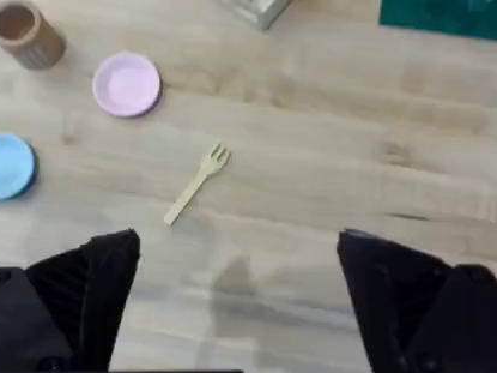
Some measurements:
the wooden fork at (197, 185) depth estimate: 50 cm
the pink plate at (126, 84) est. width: 8 cm
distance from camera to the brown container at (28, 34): 48 cm
